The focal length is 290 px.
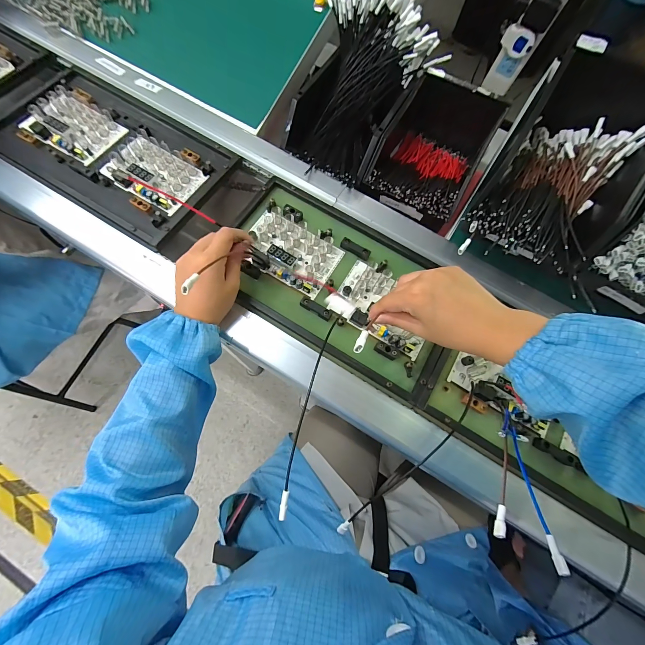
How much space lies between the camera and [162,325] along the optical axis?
1.029 feet

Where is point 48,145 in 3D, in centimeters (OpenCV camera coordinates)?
(-42.0, -27.2, 44.6)

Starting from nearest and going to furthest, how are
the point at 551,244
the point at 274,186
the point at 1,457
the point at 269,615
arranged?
the point at 269,615, the point at 551,244, the point at 274,186, the point at 1,457

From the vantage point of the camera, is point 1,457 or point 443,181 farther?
point 1,457

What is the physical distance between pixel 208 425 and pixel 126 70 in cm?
95.9

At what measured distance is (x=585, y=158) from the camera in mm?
414

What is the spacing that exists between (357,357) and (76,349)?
115.1 cm

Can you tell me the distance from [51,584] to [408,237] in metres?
0.512

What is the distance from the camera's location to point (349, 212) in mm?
455

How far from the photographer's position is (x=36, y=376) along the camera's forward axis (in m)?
0.977

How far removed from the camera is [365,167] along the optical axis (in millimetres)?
475

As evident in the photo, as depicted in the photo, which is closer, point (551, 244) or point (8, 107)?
point (551, 244)

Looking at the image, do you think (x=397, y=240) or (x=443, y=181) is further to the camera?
(x=443, y=181)

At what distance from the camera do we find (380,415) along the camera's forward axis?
362mm

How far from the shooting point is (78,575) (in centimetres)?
20.6

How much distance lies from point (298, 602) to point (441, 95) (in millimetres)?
731

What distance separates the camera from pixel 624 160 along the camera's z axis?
1.304ft

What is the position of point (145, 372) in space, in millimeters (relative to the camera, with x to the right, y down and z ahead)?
(-189, 54, 310)

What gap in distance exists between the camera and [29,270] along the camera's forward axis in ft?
1.984

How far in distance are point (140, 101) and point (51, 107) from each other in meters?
0.132

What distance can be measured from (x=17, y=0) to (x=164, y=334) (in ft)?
2.529

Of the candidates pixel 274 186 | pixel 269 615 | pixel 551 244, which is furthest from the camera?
pixel 274 186

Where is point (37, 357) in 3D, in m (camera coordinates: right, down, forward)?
(-0.611, 0.075, 0.624)
